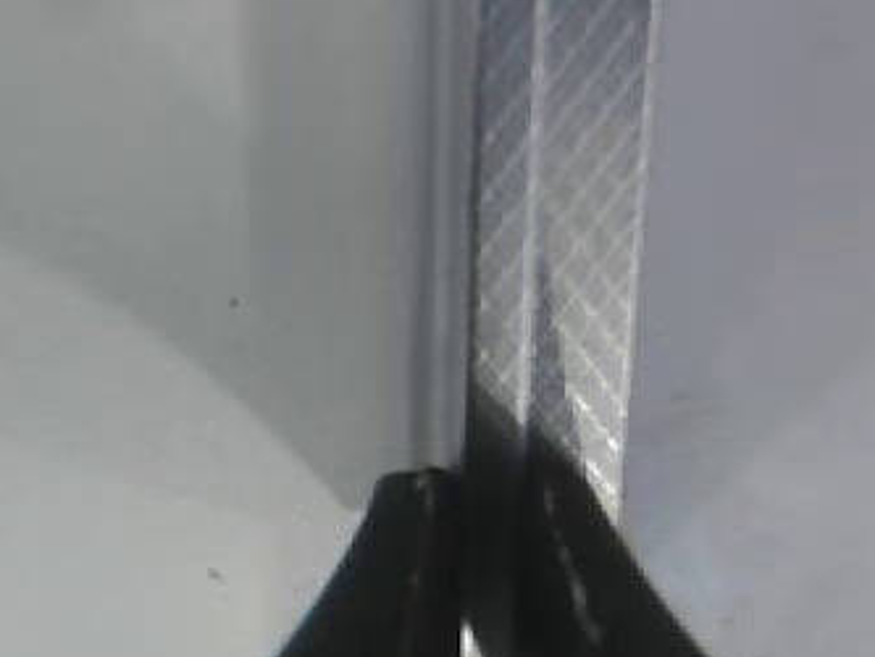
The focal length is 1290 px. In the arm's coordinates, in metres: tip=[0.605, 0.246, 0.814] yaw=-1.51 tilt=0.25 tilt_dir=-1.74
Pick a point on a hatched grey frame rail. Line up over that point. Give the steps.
Hatched grey frame rail: pixel (566, 116)
Where the gripper would land: (459, 531)
Gap right in the image ≈ 0.010 m
Gap up in the image ≈ 0.044 m
Image right, in the arm's axes = (cos(yaw), sin(yaw)) = (cos(-1.51), sin(-1.51)) = (0.061, -0.998)
Image up, in the arm's axes = (-sin(yaw), cos(yaw)) = (0.998, 0.061)
Move = gap right × image right + gap up × image up = 0.010 × (0.061, -0.998) + 0.044 × (0.998, 0.061) = (0.045, -0.007) m
Target = tip + move = (0.605, 0.246) + (0.045, -0.007) = (0.650, 0.239) m
Length of the move = √(0.045² + (-0.007)²) = 0.046 m
Lined up before the move (within 0.02 m)? 0.046 ≥ 0.02, so no
